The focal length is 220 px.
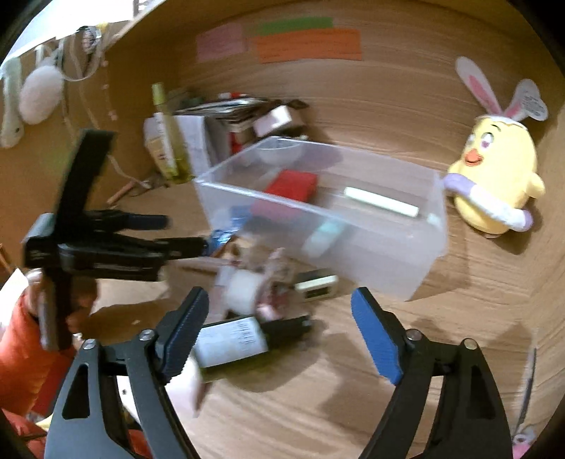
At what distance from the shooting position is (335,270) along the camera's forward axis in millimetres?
207

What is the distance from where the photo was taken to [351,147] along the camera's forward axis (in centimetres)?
38.8

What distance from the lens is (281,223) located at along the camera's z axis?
0.206m

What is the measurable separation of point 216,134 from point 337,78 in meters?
0.245

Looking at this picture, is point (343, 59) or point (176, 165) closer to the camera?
point (343, 59)

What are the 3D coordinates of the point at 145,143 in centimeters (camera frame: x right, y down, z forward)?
(-32.7, -22.2, 43.0)

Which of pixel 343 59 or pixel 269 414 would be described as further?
pixel 343 59

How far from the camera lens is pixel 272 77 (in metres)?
0.362

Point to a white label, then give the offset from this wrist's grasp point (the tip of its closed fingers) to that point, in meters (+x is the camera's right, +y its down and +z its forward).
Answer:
(239, 341), offset (-0.026, 0.032, -0.003)

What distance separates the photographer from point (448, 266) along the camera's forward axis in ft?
0.644

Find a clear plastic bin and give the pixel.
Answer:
[370,243]

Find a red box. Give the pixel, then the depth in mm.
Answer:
(292, 183), 299 mm

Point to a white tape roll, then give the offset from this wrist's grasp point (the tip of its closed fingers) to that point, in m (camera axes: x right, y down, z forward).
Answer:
(243, 288), offset (-0.029, 0.006, 0.037)

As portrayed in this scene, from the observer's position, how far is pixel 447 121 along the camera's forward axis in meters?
0.254

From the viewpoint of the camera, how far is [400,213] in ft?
0.878

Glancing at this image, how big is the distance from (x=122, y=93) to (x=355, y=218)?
0.553 m

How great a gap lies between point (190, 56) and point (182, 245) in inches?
20.90

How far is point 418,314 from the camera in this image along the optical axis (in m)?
0.163

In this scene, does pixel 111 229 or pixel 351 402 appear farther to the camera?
pixel 111 229

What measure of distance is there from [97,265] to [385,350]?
0.174 metres

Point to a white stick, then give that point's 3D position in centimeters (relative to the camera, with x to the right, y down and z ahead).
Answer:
(381, 203), at (14.3, -4.2, 27.8)

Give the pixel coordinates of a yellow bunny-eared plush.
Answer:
(494, 176)

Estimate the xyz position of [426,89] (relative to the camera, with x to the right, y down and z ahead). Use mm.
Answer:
(249, -245, 241)
